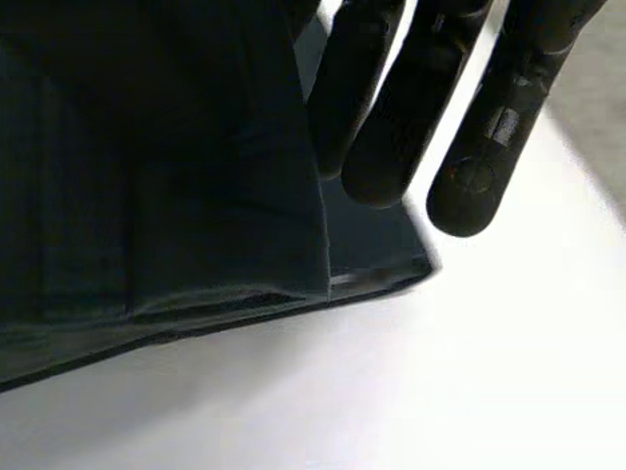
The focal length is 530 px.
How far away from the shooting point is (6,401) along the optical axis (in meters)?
0.156

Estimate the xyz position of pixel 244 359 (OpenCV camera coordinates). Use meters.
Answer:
(-0.027, 0.050, 0.210)

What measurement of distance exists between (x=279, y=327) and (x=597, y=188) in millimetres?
505

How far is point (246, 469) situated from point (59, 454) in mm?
64

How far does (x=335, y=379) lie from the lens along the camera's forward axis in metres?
0.233

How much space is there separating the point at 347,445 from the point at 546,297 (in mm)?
236

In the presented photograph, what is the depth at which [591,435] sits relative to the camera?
34.3cm

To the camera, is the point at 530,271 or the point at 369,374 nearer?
the point at 369,374

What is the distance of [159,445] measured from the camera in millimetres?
176

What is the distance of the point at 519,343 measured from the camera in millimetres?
338

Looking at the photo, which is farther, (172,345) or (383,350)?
(383,350)

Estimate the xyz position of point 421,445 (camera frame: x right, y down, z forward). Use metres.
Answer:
(0.050, 0.097, 0.247)

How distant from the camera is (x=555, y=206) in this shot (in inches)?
19.30

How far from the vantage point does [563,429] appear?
0.326 meters

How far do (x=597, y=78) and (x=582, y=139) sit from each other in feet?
0.225

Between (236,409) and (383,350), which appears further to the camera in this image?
(383,350)

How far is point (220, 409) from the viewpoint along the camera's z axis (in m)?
0.195

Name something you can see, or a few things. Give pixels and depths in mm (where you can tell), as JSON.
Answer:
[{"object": "bare table", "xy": [413, 441], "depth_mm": 245}, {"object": "shorts", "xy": [80, 172]}]
